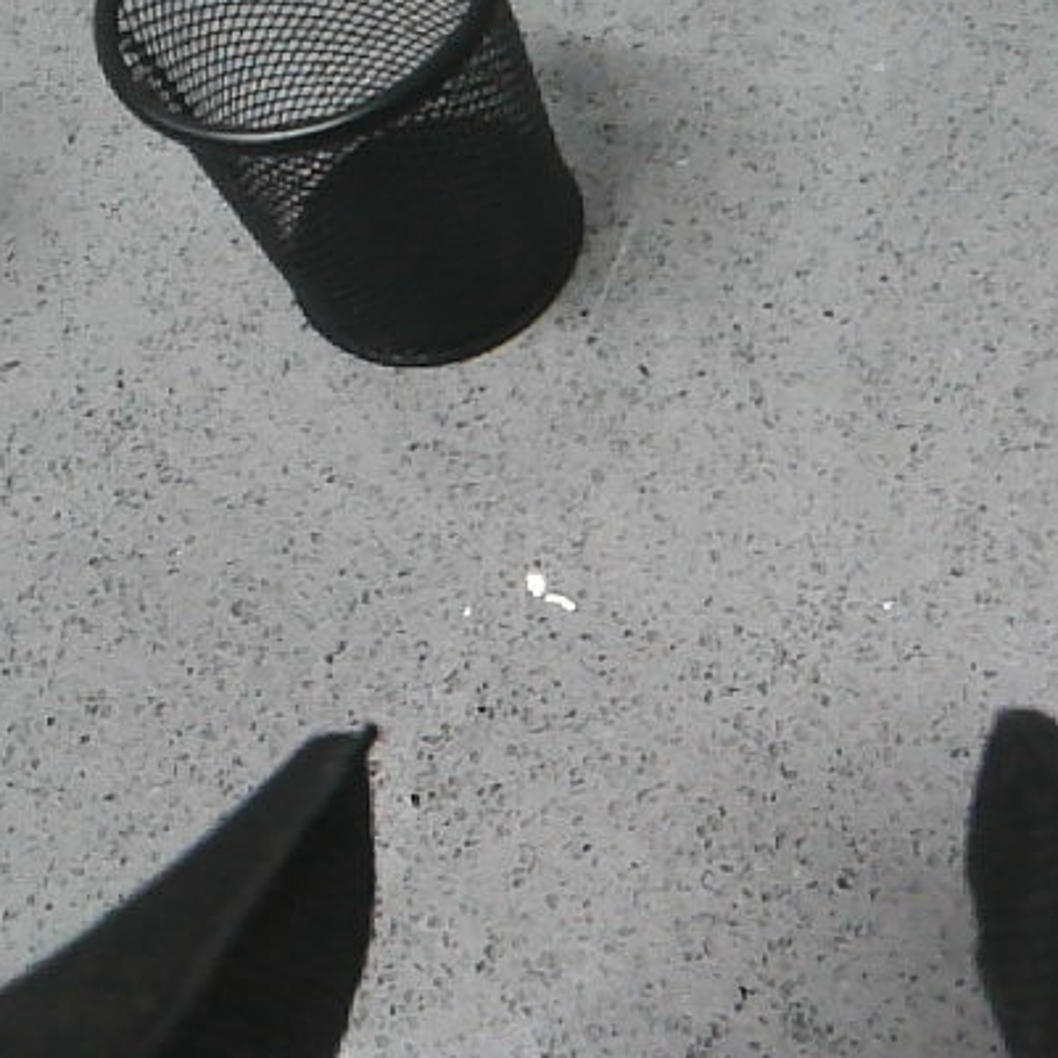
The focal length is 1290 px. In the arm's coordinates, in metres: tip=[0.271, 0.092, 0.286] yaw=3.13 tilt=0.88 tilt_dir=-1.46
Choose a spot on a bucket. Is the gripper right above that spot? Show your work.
Bucket: pixel (341, 125)
Going straight down, the gripper lands at: (818, 1024)
Gap right in the image: about -0.073 m
Gap up in the image: about 0.154 m
Image right, in the arm's axes = (cos(yaw), sin(yaw)) = (cos(3.13), sin(3.13)) = (-1.000, 0.012)
Image up, in the arm's axes = (-sin(yaw), cos(yaw)) = (-0.012, -1.000)
Move = gap right * image right + gap up * image up = -0.073 * (-1.000, 0.012) + 0.154 * (-0.012, -1.000) = (0.071, -0.155) m
Goal = tip + move = (0.271, 0.092) + (0.071, -0.155) = (0.342, -0.063) m
Length of the move = sqrt(0.071^2 + (-0.155)^2) = 0.170 m
Lined up (within 0.02 m)? 0.170 >= 0.02, so no
